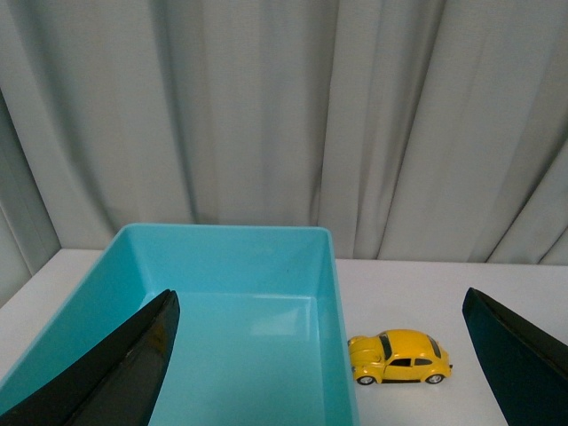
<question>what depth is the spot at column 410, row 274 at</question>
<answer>about 0.504 m</answer>
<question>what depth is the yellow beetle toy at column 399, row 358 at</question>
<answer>about 0.336 m</answer>
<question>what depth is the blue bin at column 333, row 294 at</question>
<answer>about 0.323 m</answer>
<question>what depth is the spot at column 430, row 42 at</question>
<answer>about 0.367 m</answer>
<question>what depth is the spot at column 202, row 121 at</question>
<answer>about 0.419 m</answer>
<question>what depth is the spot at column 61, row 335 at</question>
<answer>about 0.292 m</answer>
